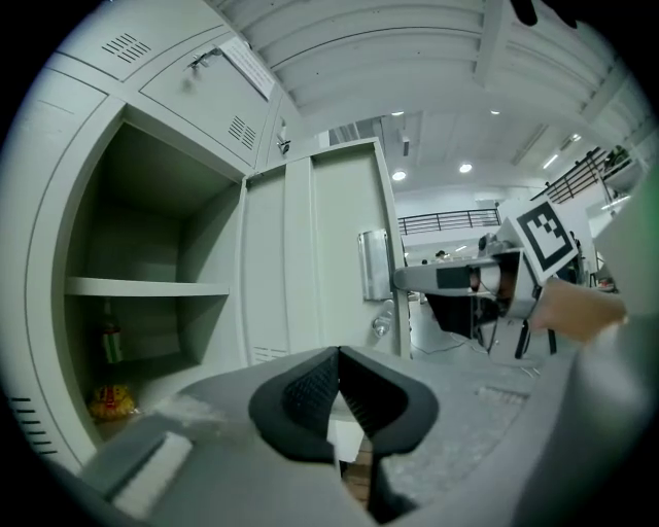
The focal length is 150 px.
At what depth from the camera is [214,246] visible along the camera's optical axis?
0.30 metres

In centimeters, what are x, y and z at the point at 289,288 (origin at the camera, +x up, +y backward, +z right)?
(-3.1, -21.7, -6.2)

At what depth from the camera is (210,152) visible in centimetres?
18.0

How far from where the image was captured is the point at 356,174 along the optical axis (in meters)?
0.22

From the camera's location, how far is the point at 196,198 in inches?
12.10

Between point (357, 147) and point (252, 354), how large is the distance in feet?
1.26

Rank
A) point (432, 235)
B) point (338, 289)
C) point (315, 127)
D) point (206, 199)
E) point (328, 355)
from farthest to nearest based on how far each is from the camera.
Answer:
point (432, 235) → point (315, 127) → point (206, 199) → point (338, 289) → point (328, 355)

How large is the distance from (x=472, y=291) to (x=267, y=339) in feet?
0.90

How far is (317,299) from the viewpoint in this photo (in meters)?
0.21

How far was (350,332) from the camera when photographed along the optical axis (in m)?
0.20

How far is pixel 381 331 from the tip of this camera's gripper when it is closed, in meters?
0.09

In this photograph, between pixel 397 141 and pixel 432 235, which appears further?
pixel 432 235

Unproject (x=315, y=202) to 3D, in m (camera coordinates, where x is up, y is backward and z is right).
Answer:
(0.100, -0.228, -0.027)

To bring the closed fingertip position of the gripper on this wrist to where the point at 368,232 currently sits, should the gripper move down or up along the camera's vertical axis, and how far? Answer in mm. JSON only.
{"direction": "up", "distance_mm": 100}

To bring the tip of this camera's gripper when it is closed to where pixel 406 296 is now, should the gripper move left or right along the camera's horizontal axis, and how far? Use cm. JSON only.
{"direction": "right", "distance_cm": 7.8}

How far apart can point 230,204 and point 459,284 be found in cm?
40.7

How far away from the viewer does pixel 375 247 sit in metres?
0.20

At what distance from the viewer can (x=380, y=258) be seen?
19.1 cm

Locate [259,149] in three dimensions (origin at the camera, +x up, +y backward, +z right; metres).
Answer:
(0.271, -0.288, -0.169)

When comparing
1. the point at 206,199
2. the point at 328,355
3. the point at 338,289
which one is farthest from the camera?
the point at 206,199

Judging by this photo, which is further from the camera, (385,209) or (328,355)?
(385,209)

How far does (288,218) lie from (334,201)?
0.242 feet

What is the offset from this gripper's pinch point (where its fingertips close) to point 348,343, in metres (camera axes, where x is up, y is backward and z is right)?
(-0.048, -0.085, 0.012)

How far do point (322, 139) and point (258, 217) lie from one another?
269.3cm

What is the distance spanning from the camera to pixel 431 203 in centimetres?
491.7

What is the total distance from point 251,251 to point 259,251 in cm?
2.0
